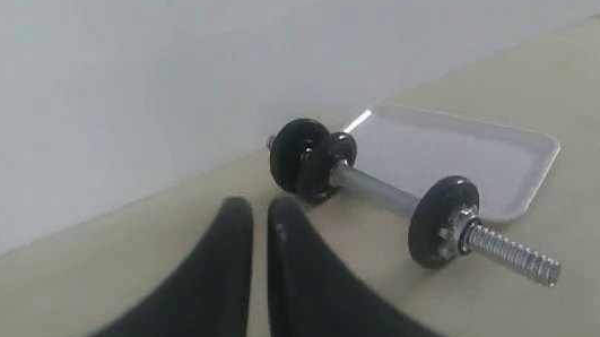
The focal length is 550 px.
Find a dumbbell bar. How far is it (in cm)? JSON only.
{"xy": [311, 158], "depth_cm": 58.0}
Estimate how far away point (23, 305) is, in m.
0.554
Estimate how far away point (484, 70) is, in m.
0.854
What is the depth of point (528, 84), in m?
0.791
